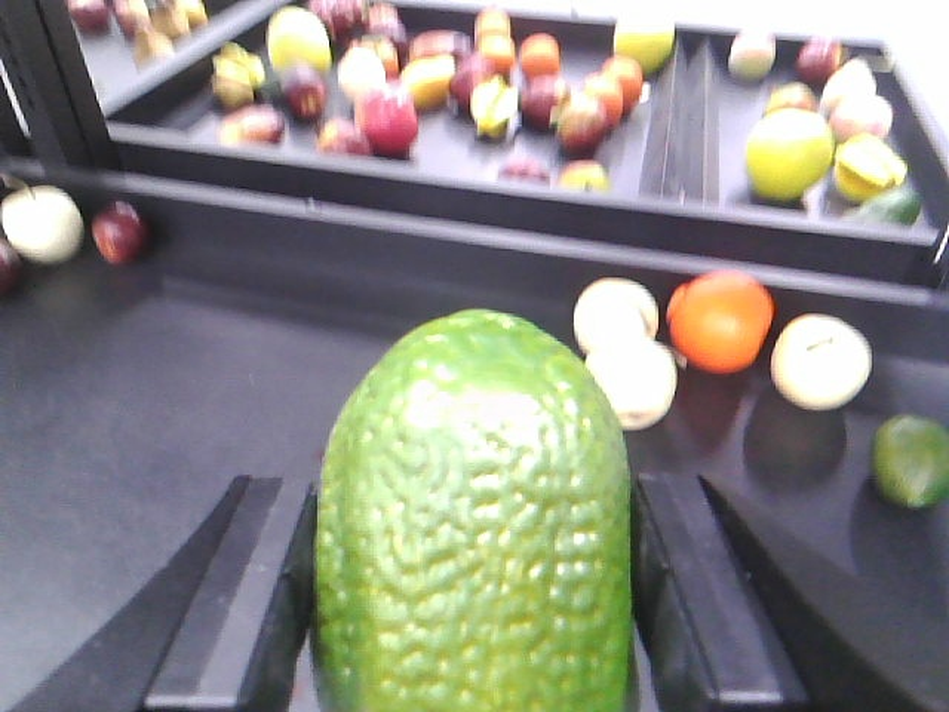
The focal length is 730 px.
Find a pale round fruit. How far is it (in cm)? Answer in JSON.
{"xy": [43, 223], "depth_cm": 82.7}
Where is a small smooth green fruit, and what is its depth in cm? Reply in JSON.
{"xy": [912, 462], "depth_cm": 57.6}
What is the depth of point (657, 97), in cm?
125.1
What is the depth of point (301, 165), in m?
0.923
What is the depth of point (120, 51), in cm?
142.3
